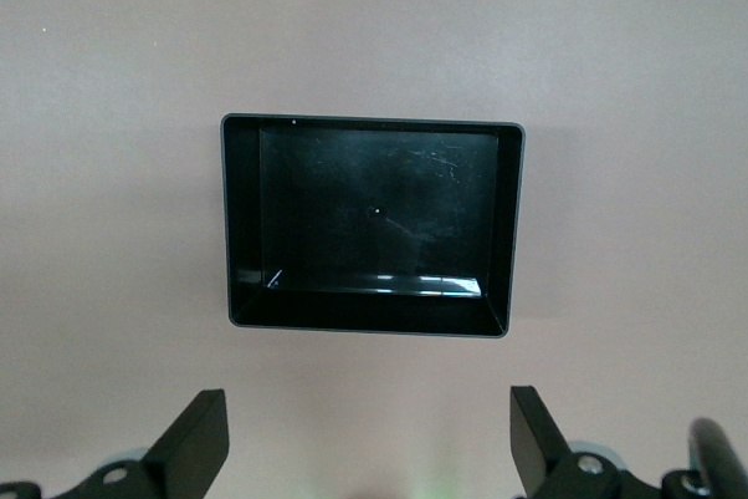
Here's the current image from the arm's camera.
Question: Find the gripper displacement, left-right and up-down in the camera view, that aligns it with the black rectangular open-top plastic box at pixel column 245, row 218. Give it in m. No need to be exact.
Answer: 0.17 m left / 0.02 m up.

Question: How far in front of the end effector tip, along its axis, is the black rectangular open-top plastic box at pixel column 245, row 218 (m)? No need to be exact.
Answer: 0.40 m.

